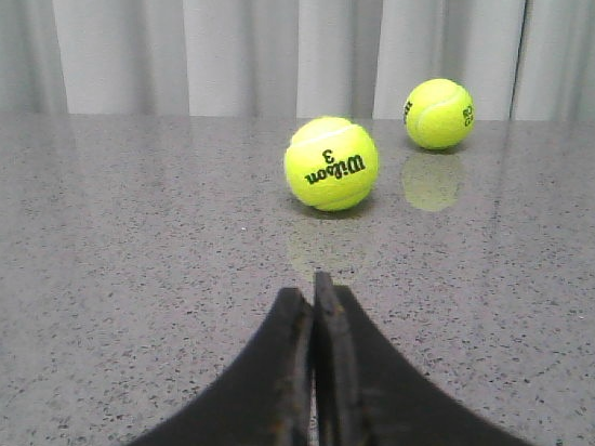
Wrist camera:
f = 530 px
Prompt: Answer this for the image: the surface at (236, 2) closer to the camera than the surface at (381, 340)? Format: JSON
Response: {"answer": false}

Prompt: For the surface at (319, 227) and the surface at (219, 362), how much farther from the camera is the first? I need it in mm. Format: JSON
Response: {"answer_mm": 124}

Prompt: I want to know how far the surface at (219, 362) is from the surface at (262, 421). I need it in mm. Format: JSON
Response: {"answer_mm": 181}

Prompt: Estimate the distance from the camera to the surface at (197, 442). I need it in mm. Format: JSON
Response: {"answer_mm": 63}

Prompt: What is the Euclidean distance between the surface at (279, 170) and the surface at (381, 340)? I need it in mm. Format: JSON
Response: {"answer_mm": 387}

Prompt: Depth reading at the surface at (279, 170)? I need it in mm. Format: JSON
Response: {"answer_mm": 474}

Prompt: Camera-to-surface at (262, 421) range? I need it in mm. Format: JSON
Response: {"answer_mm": 68}

